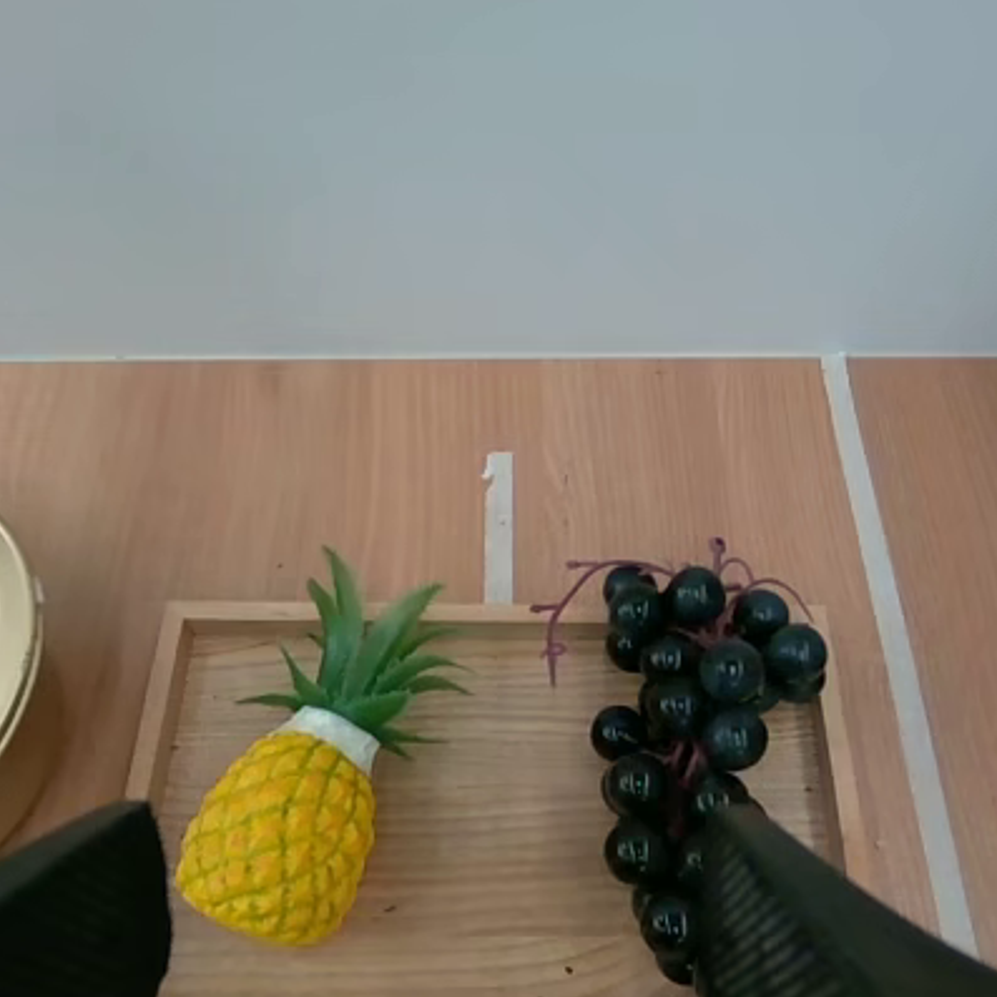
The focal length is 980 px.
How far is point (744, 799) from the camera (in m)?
0.309
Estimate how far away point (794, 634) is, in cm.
33.8
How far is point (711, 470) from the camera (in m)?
0.447
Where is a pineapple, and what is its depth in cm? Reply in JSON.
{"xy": [277, 845], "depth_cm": 29.4}
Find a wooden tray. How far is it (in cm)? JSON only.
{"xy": [490, 937], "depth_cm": 33.6}
